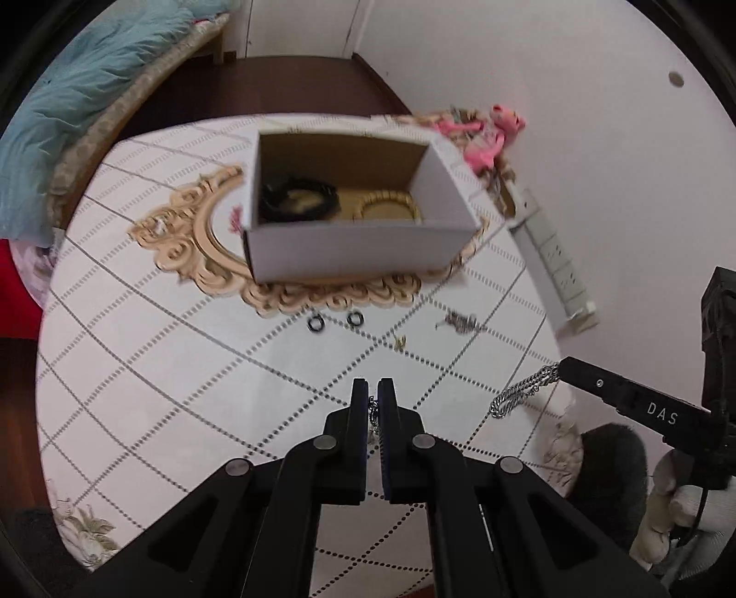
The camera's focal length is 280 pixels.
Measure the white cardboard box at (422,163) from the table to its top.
71 mm

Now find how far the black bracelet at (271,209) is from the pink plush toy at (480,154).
672 mm

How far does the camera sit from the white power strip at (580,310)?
549 mm

